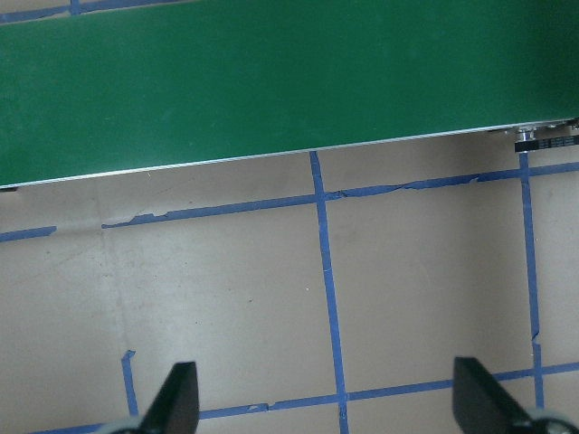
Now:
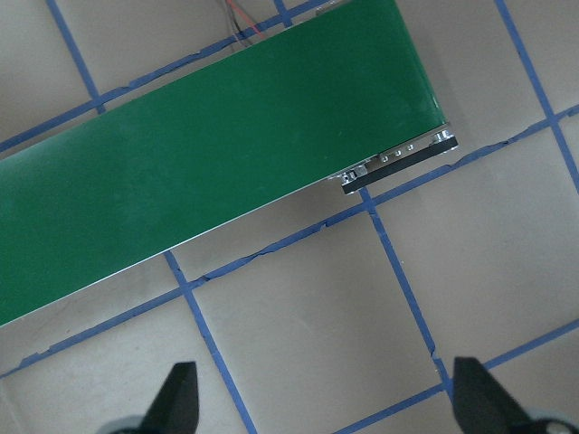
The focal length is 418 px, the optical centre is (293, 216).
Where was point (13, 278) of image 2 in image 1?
[182, 122]
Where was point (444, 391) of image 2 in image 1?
[532, 377]
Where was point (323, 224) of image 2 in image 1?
[474, 178]
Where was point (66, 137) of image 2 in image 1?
out of view
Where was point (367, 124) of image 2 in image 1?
out of view
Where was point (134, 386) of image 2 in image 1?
[237, 278]
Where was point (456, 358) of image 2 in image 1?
[553, 349]
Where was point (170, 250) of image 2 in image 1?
[319, 153]
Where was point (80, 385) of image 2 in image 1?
[185, 260]
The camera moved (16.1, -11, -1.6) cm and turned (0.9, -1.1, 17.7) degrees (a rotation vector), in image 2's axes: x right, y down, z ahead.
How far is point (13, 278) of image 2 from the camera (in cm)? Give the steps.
Same point in image 1: (182, 122)
Lens distortion: small
Without the rotation = (182, 122) rotated by (-0.9, 1.1, -17.7) degrees = (169, 166)
Parallax in x = 169 - 13 = 156 px
Pixels from centre = 169 - 293 = -124 px
Depth = (focal length · move right - pixels from centre · move ahead) / parallax = (418 · 16.1 - (-124) · (-1.6)) / 156 = (6729.8 - 198.4) / 156 = 6531.4 / 156 = 41.9 cm
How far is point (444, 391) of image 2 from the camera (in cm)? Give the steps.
Same point in image 1: (532, 377)
Lens distortion: small
Without the rotation = (532, 377) rotated by (-0.9, 1.1, -17.7) degrees = (583, 303)
Parallax in x = 583 - 444 = 139 px
Pixels from centre = 583 - 293 = 290 px
Depth = (focal length · move right - pixels from centre · move ahead) / parallax = (418 · 16.1 - 290 · (-1.6)) / 139 = (6729.8 - (-464)) / 139 = 7193.8 / 139 = 51.8 cm
